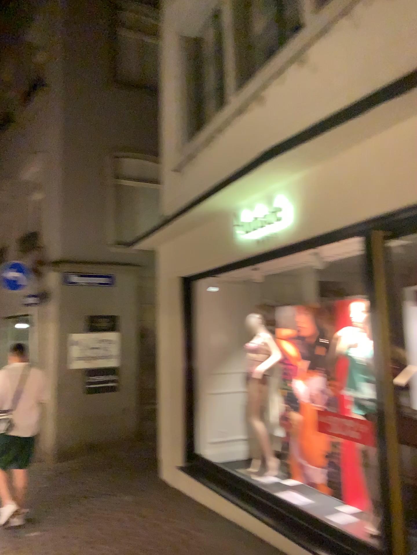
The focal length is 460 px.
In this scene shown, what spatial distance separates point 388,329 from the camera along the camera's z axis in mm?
2932

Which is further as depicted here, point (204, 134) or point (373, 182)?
point (204, 134)

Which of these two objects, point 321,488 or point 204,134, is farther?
point 204,134

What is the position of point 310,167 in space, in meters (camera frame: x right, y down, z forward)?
(0.72, -0.73, 3.23)

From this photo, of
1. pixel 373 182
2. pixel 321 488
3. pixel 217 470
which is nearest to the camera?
pixel 373 182

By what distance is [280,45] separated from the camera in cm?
414

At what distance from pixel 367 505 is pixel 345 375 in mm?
939

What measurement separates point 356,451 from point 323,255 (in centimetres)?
168

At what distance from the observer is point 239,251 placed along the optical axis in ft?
13.8

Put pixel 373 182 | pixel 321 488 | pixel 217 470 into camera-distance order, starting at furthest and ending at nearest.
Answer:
pixel 217 470
pixel 321 488
pixel 373 182

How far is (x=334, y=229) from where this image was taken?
10.5 ft

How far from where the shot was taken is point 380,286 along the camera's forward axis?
2.91 meters

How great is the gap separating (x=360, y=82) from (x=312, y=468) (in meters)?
3.42

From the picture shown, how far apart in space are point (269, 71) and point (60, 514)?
470cm

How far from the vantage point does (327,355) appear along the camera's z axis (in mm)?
4125

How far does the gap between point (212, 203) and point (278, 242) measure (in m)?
0.74

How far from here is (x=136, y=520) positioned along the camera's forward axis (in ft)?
14.5

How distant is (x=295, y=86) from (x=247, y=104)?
2.35 feet

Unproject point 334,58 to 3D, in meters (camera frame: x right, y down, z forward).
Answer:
(0.85, -1.43, 3.10)

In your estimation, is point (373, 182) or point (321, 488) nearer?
point (373, 182)

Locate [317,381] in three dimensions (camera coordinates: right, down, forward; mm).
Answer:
(1034, 1041, 4367)

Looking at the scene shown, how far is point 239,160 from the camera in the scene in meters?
4.20

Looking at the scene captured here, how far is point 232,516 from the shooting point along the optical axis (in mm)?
4133
